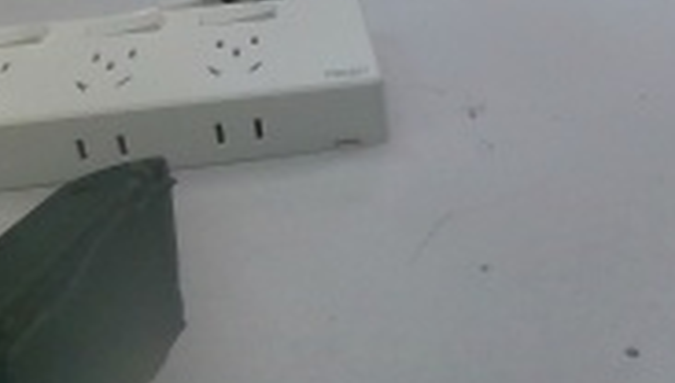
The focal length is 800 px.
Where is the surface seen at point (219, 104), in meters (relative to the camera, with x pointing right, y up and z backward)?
(-0.036, 0.028, -0.260)

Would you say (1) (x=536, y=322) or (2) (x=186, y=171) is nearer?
(1) (x=536, y=322)

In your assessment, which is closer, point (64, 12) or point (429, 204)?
point (429, 204)

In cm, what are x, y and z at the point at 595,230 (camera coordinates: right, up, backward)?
(7.3, -1.1, -22.1)

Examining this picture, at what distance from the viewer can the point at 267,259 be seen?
22.8cm

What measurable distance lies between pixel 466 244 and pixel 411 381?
2.00 inches

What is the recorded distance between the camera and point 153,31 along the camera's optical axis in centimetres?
30.9

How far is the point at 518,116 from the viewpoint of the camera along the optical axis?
0.28m

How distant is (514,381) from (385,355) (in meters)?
0.03

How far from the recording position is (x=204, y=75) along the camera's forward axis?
27.2 centimetres

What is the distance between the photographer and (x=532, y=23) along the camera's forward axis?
34.4 centimetres

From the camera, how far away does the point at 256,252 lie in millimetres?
231

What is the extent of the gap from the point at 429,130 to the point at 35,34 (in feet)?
0.51

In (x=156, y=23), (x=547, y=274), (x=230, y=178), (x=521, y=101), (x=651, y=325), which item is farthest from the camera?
(x=156, y=23)

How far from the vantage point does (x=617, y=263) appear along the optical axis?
20.9cm

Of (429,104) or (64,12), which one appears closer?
(429,104)

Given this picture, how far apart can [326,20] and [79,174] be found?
0.10 meters

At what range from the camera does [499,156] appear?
25.9 cm

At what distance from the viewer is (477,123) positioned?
276 millimetres

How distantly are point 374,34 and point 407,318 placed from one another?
177 millimetres

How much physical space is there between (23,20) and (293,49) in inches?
6.96

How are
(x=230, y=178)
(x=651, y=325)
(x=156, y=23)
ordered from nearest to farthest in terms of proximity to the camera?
(x=651, y=325), (x=230, y=178), (x=156, y=23)

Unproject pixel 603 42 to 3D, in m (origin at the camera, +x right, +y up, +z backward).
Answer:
(0.111, 0.062, -0.321)
